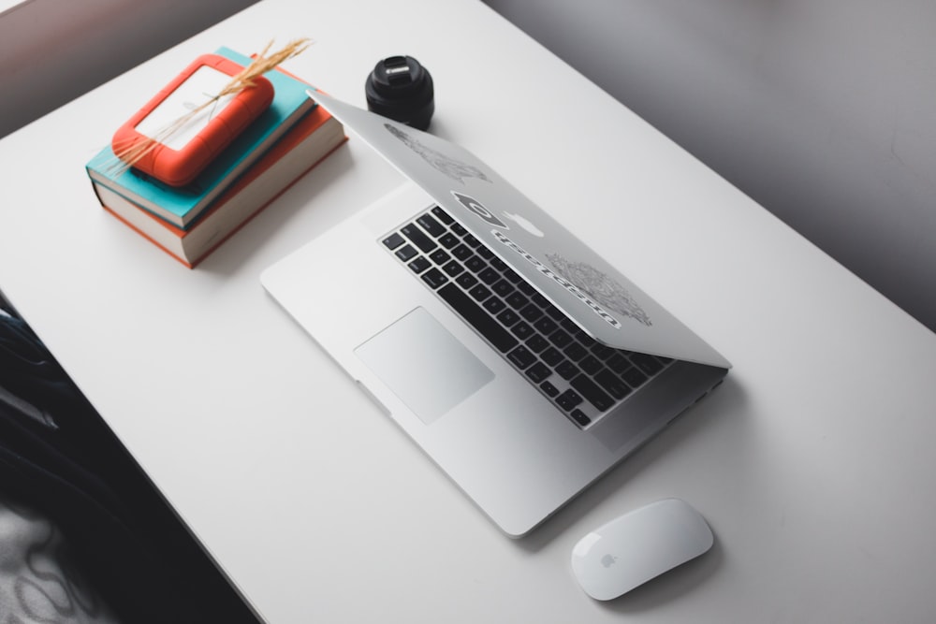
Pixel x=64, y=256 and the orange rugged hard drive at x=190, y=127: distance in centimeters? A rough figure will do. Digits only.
17
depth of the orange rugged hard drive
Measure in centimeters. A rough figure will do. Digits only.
117
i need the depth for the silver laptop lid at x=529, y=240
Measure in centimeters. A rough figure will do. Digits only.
105
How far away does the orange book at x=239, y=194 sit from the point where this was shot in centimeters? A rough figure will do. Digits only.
119
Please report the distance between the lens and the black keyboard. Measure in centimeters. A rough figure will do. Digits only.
114
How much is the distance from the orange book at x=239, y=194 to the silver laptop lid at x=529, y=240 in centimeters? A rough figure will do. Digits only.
29
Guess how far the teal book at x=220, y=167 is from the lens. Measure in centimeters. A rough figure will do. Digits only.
117
